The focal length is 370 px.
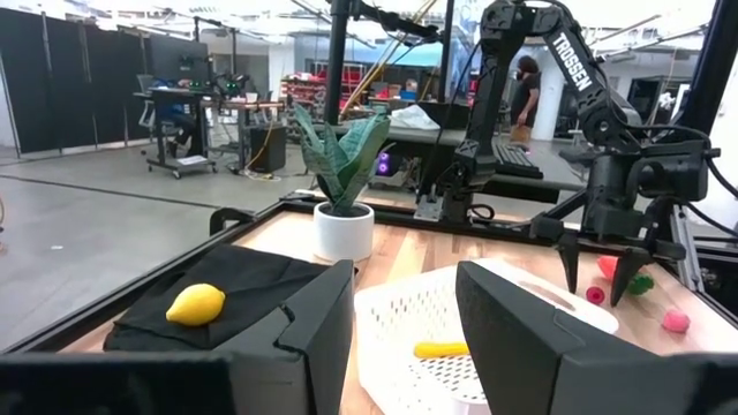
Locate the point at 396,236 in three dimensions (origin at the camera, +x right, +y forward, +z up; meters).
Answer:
(0.047, 0.736, -0.050)

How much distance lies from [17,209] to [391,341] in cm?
387.0

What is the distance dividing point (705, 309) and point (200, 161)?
4446mm

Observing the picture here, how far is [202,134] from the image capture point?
424.5 centimetres

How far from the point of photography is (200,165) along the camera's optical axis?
4184 mm

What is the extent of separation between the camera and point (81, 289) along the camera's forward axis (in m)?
1.960

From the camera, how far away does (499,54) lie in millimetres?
619

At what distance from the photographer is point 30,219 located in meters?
2.789

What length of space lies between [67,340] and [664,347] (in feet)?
2.217

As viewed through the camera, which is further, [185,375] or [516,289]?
[516,289]

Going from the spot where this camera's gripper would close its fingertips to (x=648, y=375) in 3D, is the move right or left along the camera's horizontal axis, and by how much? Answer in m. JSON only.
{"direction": "right", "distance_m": 0.021}

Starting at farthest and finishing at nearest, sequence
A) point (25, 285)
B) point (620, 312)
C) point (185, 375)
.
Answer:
point (25, 285) → point (620, 312) → point (185, 375)

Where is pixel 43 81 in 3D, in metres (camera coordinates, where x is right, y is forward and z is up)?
(-3.588, 4.028, 1.420)

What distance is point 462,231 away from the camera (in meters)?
0.764

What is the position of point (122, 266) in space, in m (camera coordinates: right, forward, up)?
(-1.498, 2.222, -0.333)

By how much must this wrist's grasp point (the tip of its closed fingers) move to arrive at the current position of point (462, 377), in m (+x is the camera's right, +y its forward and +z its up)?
(0.082, 0.267, -0.149)

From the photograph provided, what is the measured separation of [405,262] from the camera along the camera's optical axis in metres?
0.626

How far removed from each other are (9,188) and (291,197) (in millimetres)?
4083

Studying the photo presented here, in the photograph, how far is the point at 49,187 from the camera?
3561mm

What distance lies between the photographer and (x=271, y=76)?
5099 millimetres

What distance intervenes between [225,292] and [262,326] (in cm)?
45.1

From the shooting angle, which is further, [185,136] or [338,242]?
[185,136]

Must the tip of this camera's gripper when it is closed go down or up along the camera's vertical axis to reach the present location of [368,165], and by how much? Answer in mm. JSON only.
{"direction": "up", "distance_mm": 92}

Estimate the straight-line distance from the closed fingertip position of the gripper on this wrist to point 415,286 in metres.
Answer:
0.278

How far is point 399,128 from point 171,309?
93.3 cm

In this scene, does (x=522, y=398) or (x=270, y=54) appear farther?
(x=270, y=54)

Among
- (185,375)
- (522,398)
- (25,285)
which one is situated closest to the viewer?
(185,375)
